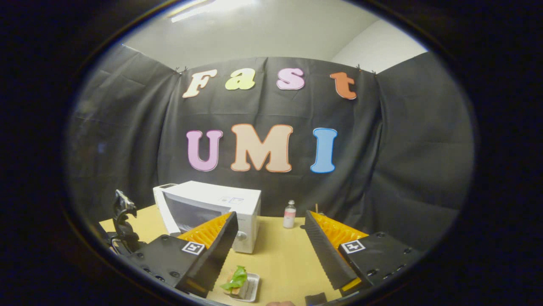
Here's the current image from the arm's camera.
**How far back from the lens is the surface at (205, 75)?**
81.2 centimeters

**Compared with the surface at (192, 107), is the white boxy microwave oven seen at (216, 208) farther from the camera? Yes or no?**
No

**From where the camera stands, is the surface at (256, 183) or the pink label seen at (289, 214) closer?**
The pink label seen at (289, 214)

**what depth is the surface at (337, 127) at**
75.9 centimeters

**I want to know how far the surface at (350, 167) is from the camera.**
75.1 centimeters

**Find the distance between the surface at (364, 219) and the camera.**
72.2 centimeters

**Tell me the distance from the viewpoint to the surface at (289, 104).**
77.3 centimeters

